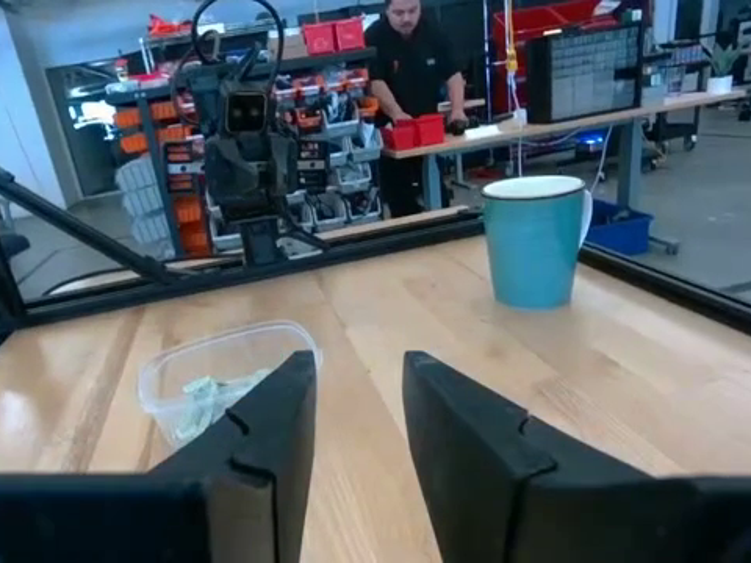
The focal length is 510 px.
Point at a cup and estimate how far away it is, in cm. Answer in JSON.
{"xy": [540, 205], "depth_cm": 46.6}
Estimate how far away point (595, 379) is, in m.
0.39
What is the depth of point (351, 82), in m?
2.12
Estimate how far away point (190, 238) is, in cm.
258.0
